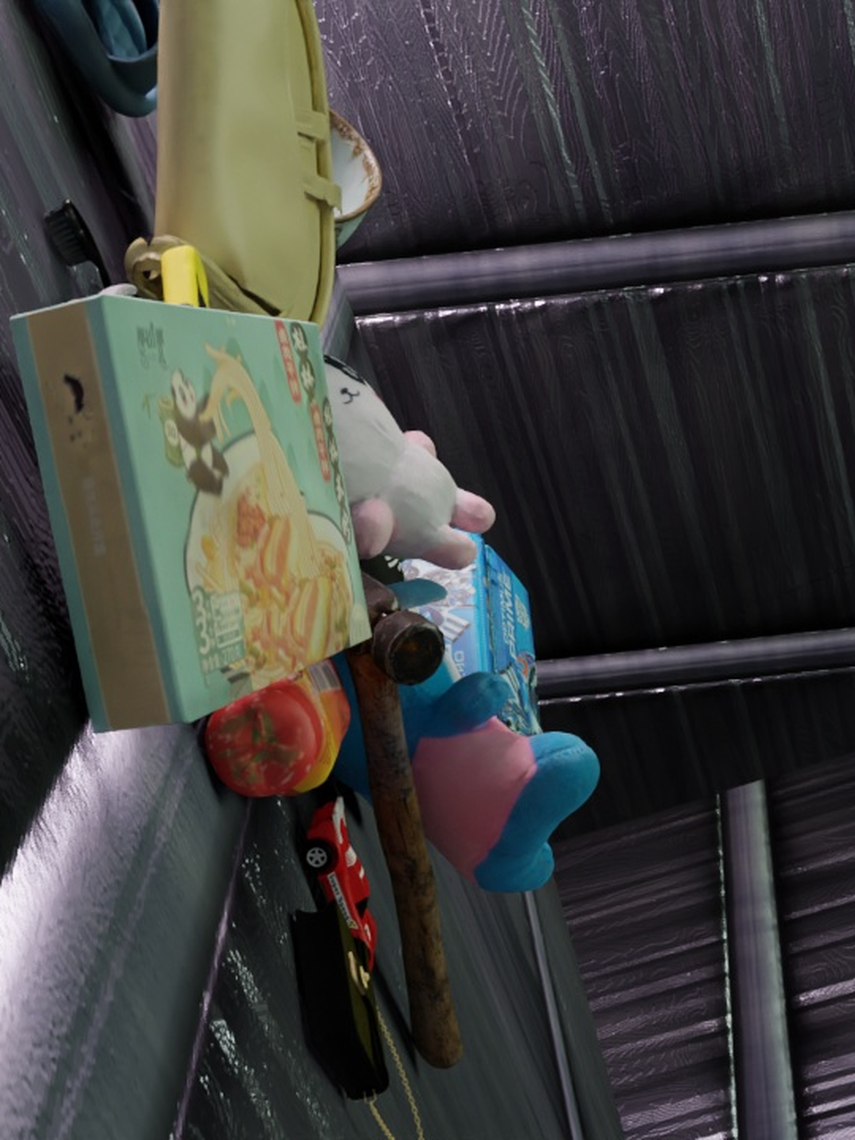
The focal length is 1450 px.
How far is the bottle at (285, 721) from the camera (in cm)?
67.4
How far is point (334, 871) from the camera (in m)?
0.74
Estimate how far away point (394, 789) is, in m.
0.79
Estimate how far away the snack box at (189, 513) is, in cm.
55.9
